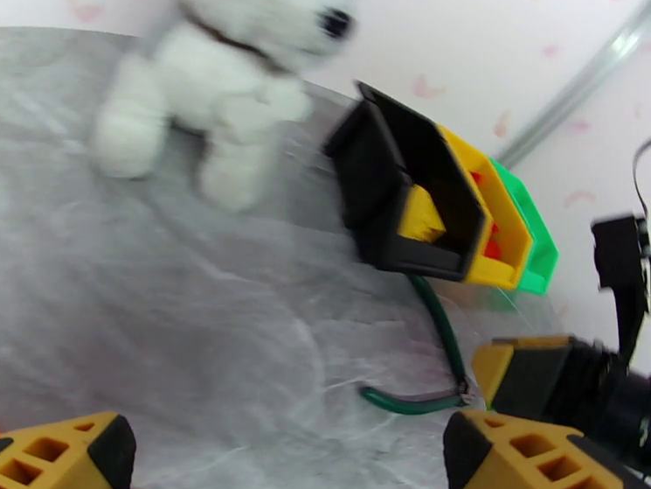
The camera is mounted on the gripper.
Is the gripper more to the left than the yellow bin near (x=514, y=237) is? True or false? true
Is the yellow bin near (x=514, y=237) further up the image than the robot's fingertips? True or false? true
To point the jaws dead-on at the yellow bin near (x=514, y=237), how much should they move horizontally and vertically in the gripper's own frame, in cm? 27.2 centimetres to the right / 7.3 centimetres down
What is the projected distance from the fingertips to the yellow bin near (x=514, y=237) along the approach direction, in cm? around 29.4 centimetres
